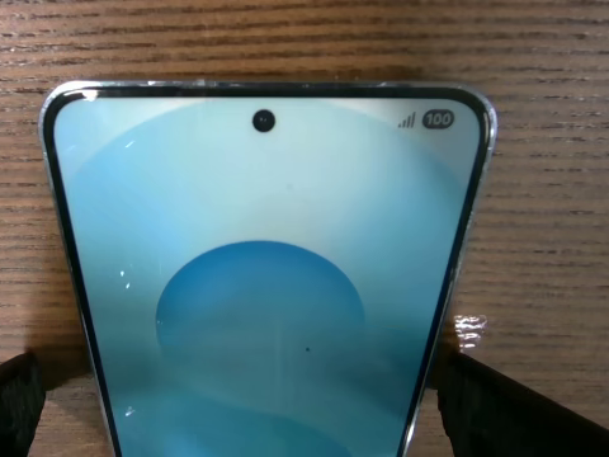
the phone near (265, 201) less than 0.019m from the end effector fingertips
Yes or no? No.
